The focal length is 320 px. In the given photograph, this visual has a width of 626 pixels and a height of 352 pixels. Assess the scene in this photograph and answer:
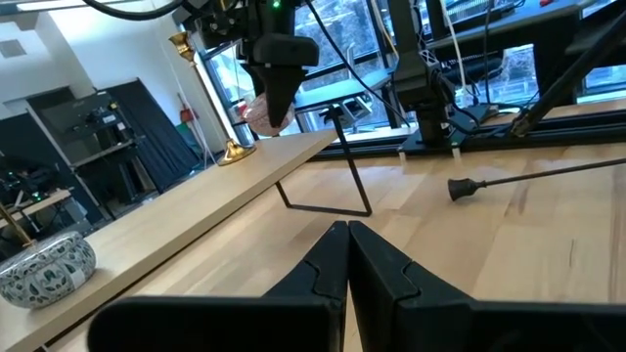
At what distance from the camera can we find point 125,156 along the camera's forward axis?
3.044m

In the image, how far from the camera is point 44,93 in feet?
13.898

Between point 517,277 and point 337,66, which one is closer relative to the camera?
point 517,277

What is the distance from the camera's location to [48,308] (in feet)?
0.815

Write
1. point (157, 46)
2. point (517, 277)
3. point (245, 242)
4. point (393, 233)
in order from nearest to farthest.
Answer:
point (517, 277)
point (393, 233)
point (245, 242)
point (157, 46)

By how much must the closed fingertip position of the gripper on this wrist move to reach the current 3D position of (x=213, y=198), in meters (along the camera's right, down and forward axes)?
(-0.123, 0.003, 0.242)

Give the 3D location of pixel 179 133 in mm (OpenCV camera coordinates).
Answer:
(-2185, -732, 5055)

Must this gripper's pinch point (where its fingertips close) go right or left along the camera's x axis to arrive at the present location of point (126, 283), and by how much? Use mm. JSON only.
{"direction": "left", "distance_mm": 166}

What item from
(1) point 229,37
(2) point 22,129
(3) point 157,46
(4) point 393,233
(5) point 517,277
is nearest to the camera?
(5) point 517,277

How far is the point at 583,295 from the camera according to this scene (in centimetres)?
25.9

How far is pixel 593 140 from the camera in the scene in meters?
0.449

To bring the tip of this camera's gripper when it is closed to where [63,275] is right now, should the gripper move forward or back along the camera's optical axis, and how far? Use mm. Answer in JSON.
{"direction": "forward", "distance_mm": 143}

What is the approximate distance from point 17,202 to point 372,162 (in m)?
3.162

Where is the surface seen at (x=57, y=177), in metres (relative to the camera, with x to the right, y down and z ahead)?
(-2.406, -0.016, 2.913)

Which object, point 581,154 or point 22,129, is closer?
point 581,154

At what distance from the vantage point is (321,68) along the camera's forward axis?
151.48 inches

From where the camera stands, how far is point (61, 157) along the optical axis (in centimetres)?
295.1

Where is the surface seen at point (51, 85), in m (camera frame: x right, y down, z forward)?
(-3.665, -1.297, 4.338)

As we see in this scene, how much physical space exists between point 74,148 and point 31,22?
2.755 metres

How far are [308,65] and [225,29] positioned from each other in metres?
0.102

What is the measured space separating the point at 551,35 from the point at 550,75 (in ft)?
0.301

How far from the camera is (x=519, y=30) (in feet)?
2.491

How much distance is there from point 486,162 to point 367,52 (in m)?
3.282

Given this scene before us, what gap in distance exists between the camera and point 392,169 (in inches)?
24.41

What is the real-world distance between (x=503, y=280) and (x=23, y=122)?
4.578 metres

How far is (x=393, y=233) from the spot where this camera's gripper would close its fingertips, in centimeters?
34.0
